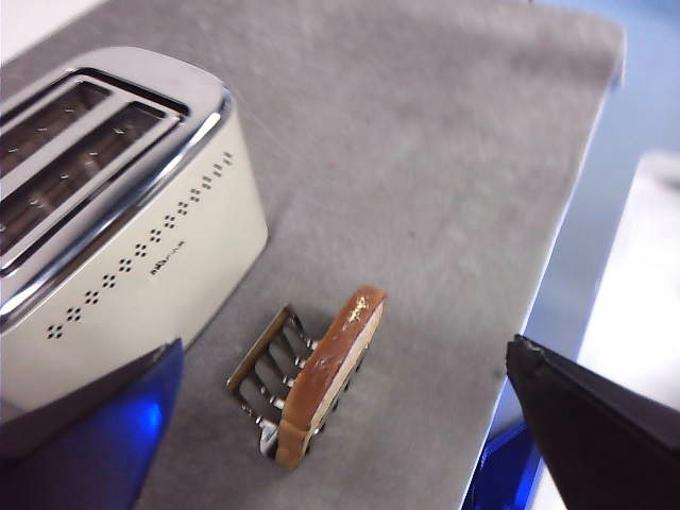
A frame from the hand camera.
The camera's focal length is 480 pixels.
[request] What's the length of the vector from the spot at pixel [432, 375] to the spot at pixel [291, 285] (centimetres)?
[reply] 15.6
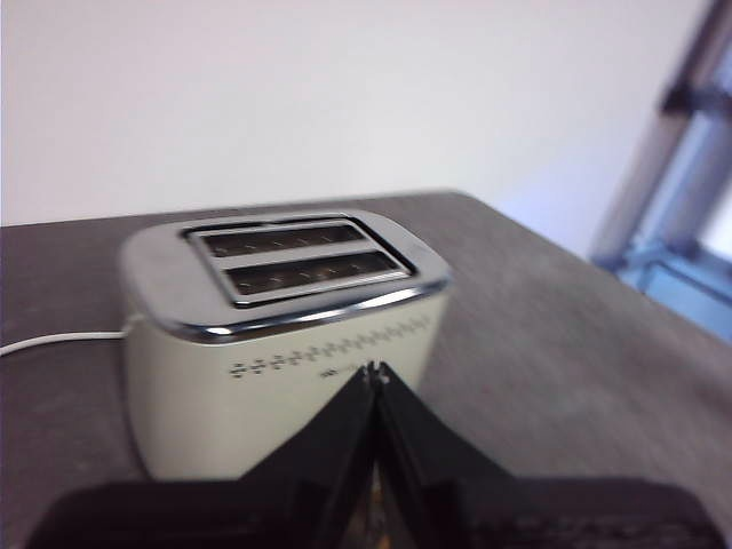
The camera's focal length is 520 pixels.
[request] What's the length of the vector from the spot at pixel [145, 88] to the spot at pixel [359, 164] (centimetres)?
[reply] 41.2
